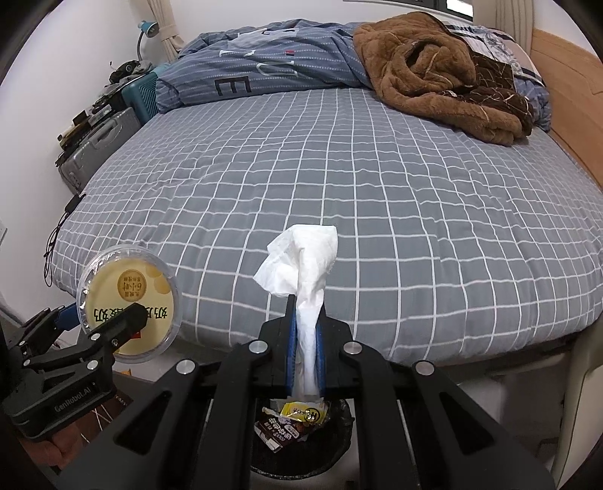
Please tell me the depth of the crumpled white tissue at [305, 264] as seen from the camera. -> 12.1 centimeters
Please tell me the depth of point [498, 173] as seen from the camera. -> 36.7 centimeters
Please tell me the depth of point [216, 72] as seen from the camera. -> 71.2 centimeters
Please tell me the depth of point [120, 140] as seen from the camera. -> 72.9 centimeters
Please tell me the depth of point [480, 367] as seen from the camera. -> 55.5 centimeters
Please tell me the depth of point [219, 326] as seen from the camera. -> 26.4 centimeters
